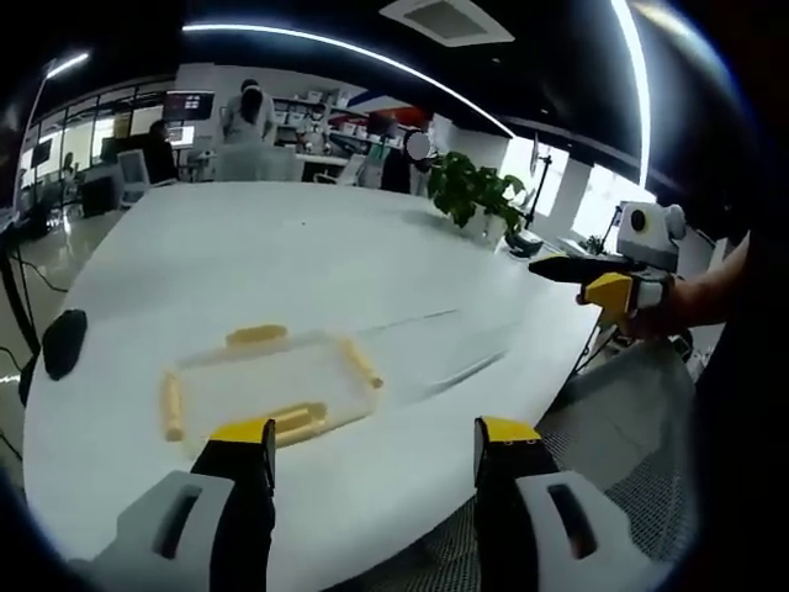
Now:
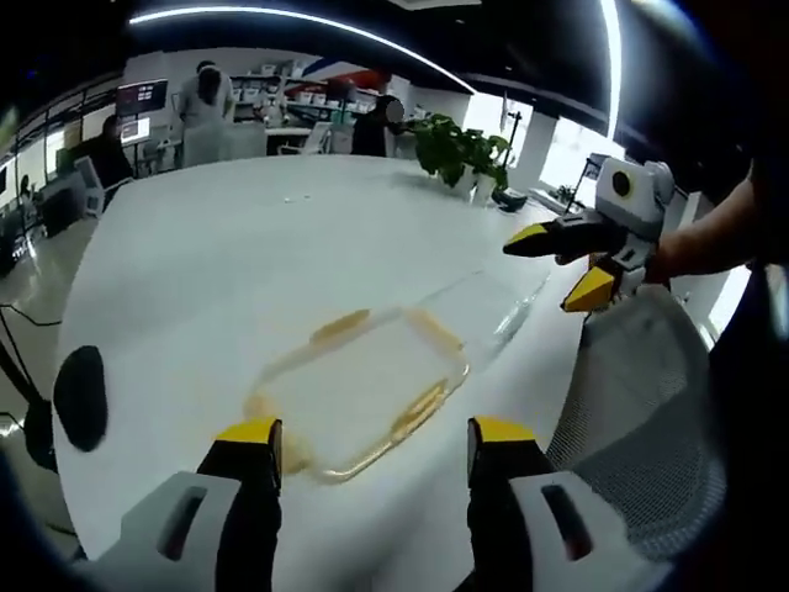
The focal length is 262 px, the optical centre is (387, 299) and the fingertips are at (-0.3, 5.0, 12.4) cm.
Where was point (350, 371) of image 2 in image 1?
[252, 380]
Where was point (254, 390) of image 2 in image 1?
[170, 374]
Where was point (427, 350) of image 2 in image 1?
[337, 381]
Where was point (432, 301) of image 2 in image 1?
[376, 333]
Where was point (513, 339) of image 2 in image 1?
[459, 384]
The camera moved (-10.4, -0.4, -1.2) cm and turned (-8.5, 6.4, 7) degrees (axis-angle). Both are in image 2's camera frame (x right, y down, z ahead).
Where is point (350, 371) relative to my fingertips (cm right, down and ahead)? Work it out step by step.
In image 1: (252, 380)
Lens distortion: too large to triangulate
Depth by eye ~ 21.5 cm
Right of the camera ~ -3.1 cm
Down from the camera ~ 6.2 cm
From the fingertips = (right, down, depth) - fingertips = (-3.1, 6.2, 21.5) - (-0.3, 5.0, 12.4) = (-2.8, 1.2, 9.1) cm
Would the fingertips close on that exact spot? no
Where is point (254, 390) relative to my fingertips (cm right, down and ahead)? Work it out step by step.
In image 1: (170, 374)
Lens distortion: too large to triangulate
Depth by eye ~ 17.8 cm
Right of the camera ~ -10.4 cm
Down from the camera ~ 7.2 cm
From the fingertips = (right, down, depth) - fingertips = (-10.4, 7.2, 17.8) - (-0.3, 5.0, 12.4) = (-10.1, 2.2, 5.4) cm
Would the fingertips close on that exact spot? no
